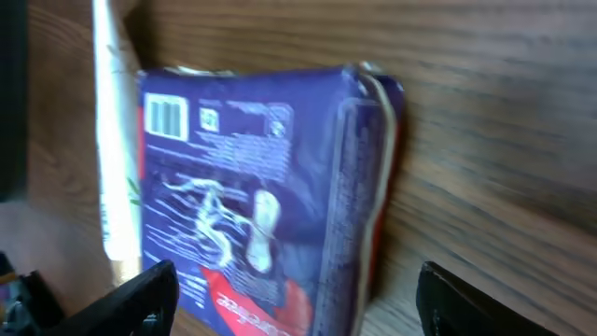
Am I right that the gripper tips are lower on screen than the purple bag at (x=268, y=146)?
Yes.
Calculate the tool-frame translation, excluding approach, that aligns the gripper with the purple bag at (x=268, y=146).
1.0 centimeters left, 3.4 centimeters up.
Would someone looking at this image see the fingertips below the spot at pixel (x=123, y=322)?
No.
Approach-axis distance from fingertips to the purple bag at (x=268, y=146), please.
Approximately 2.7 centimeters.
